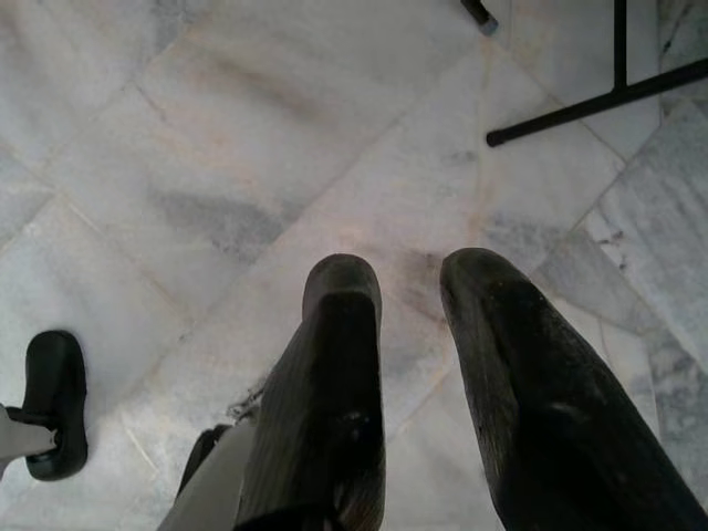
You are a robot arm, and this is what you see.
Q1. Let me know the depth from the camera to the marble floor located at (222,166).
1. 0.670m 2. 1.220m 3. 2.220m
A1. 1. 0.670m

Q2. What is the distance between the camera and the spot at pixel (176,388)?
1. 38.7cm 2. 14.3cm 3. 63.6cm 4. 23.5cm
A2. 3. 63.6cm

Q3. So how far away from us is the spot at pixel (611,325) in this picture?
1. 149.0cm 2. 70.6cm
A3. 2. 70.6cm

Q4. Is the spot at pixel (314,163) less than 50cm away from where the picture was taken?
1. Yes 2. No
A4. 2. No

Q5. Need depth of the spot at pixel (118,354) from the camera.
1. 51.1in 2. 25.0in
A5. 2. 25.0in

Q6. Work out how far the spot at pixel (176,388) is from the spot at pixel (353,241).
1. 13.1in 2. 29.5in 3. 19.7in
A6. 1. 13.1in

